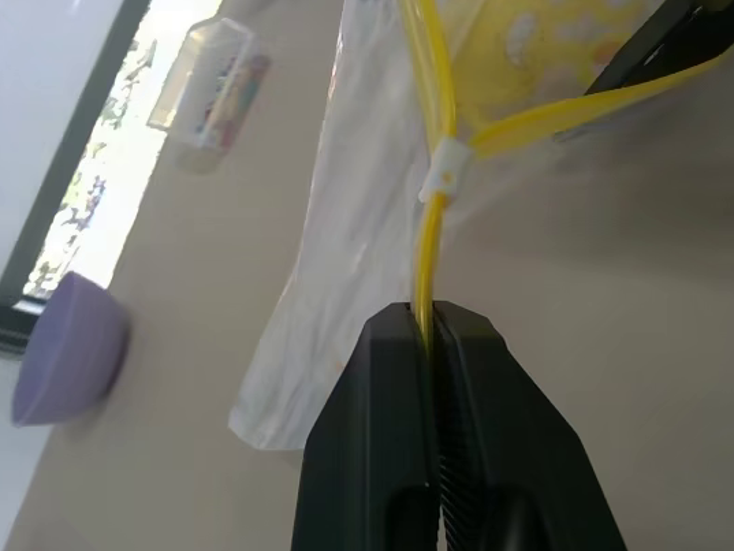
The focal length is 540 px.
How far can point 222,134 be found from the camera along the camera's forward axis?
16.06 inches

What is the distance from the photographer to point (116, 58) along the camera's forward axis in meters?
0.720

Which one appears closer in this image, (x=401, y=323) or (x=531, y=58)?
(x=401, y=323)

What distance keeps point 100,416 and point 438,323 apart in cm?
43.2

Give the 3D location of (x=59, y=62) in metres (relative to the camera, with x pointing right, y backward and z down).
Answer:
(-0.395, -0.687, -0.274)

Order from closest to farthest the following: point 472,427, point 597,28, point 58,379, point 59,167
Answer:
point 472,427 → point 597,28 → point 58,379 → point 59,167

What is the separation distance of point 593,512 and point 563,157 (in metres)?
0.133

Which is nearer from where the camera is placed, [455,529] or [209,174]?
[455,529]

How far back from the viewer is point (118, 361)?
434 millimetres

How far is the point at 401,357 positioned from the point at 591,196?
109 mm

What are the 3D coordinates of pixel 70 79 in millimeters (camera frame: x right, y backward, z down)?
(-385, -695, -254)

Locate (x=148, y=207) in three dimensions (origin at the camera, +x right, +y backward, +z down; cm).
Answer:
(-21.7, -53.5, -6.8)

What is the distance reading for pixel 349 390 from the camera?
0.236ft

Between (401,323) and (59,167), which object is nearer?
(401,323)

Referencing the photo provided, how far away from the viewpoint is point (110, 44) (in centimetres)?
71.3

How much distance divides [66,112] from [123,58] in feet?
0.352

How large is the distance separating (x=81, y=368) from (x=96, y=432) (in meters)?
0.063

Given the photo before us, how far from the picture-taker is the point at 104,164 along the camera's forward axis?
0.814 metres

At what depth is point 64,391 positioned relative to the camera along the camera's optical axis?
40.1 cm

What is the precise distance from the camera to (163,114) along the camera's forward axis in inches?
18.15

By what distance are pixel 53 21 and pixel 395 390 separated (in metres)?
0.806

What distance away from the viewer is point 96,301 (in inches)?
16.38

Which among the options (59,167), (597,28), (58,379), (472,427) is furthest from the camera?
(59,167)
